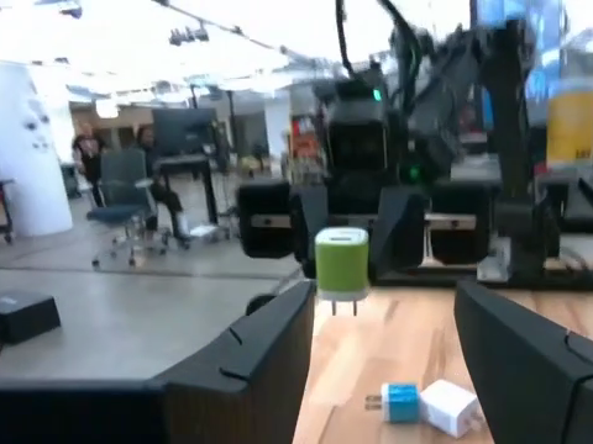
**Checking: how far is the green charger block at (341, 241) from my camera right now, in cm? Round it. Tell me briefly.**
The distance from the camera to the green charger block at (341, 241) is 21cm.

